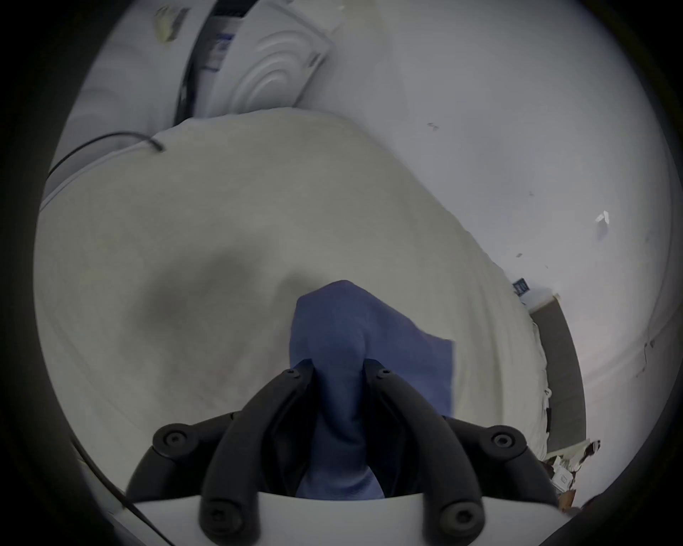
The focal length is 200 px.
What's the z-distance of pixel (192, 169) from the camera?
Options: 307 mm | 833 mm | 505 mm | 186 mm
186 mm
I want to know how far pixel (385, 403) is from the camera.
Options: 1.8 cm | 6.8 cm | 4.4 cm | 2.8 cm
6.8 cm
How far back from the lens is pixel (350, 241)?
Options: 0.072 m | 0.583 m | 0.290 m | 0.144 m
0.290 m
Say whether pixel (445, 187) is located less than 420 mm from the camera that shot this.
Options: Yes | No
No
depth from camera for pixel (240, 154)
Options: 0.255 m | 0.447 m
0.255 m
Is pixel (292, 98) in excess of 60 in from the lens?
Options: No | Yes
No
